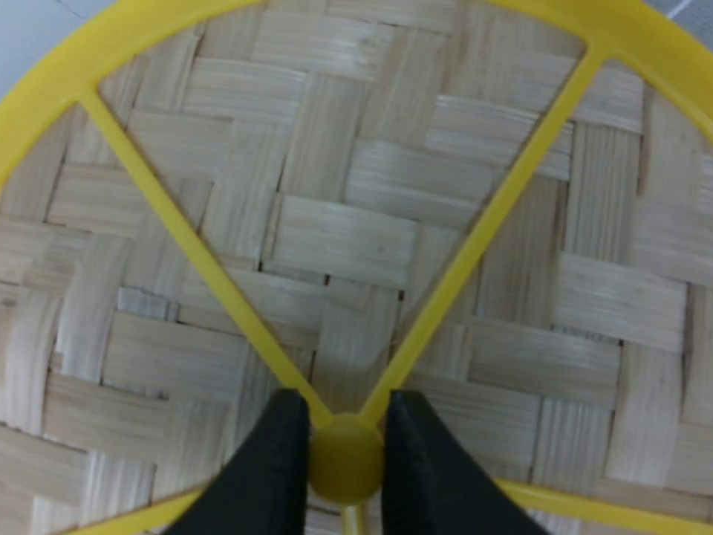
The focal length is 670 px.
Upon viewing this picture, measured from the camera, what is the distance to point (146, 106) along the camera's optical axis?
153 mm

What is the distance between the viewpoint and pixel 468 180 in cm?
14.3

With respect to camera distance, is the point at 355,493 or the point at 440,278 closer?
the point at 355,493

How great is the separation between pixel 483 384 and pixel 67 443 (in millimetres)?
87

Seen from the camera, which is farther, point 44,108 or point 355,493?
point 44,108

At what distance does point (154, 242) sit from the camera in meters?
0.144

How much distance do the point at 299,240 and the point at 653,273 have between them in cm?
7.3

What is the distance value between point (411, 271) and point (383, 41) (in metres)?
0.052

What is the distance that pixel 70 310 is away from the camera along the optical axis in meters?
0.142

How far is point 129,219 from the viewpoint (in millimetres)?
146

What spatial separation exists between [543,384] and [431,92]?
66 millimetres

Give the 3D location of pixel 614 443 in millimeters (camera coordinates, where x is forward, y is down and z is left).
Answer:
(133, 34, -50)

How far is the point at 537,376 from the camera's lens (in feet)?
0.442

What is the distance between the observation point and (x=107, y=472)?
0.136 metres

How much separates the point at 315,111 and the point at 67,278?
0.065 m

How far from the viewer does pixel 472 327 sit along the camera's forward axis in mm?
137

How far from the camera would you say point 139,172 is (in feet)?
0.486

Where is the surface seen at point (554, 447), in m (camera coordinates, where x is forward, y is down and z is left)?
(0.131, 0.035, -0.038)

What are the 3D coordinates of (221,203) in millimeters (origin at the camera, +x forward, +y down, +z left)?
(145, -14, 29)

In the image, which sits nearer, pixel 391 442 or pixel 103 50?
pixel 391 442

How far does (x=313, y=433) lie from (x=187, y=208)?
57mm
